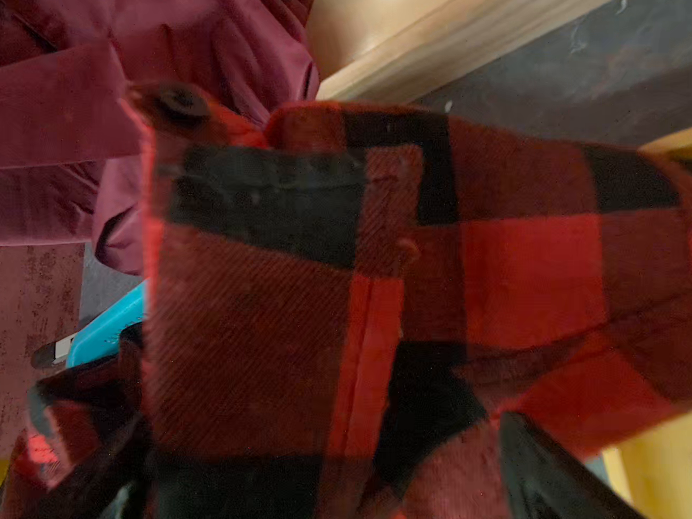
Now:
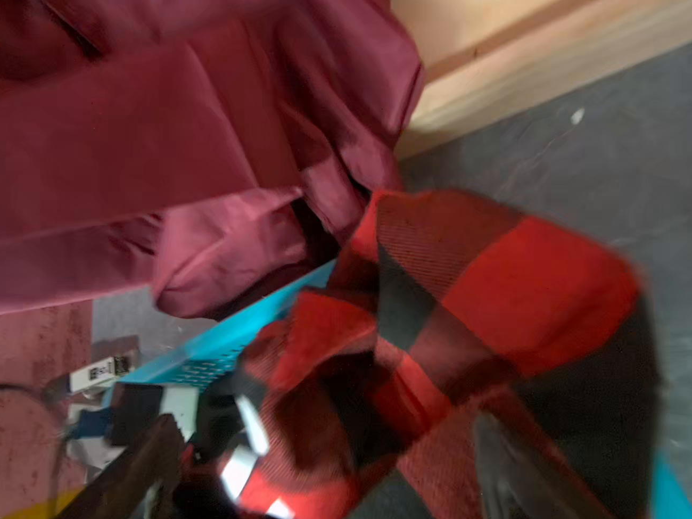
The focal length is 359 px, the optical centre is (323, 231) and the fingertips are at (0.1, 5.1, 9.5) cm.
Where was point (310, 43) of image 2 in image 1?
[233, 45]
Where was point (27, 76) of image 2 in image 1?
out of view
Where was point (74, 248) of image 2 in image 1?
[23, 201]
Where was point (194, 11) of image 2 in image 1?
[140, 19]
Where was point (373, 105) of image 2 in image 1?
[279, 94]
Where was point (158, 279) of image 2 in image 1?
[95, 232]
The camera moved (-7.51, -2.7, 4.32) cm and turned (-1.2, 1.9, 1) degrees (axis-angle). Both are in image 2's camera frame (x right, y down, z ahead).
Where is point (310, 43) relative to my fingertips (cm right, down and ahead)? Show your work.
In image 1: (233, 45)
Lens distortion: small
Without the rotation = (233, 45) rotated by (1.2, -1.9, -1) degrees = (216, 35)
Parallax in x = 216 − 310 = -94 px
Pixels from centre = 216 − 323 = -107 px
Depth = (focal length × move right − pixels from centre × move ahead) ÷ parallax = (359 × (-7.51) − (-107) × 4.32) ÷ (-94) = (-2696.09 − (-462.24)) ÷ (-94) = -2233.85 ÷ (-94) = 23.8 cm
Right of the camera ≈ -0.8 cm
Down from the camera ≈ -11.6 cm
Offset = (right, down, depth) − fingertips = (-0.8, -11.6, 23.8) − (0.1, 5.1, 9.5) = (-0.9, -16.7, 14.3) cm
Between the fingers? no
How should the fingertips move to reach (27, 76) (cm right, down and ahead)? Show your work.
In image 1: out of view, so can't triangulate
Depth by eye ≈ 18.3 cm
Right of the camera ≈ -15.1 cm
Down from the camera ≈ -7.4 cm
Offset = (right, down, depth) − fingertips = (-15.1, -7.4, 18.3) − (0.1, 5.1, 9.5) = (-15.2, -12.5, 8.8) cm
Between the fingers? no
